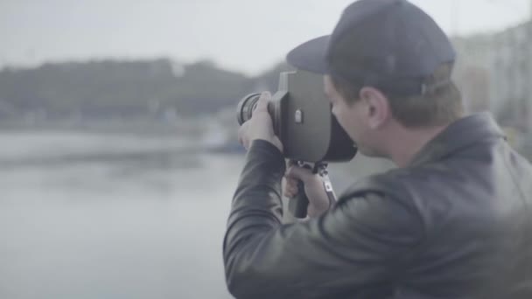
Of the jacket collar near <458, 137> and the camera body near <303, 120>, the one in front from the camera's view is the jacket collar.
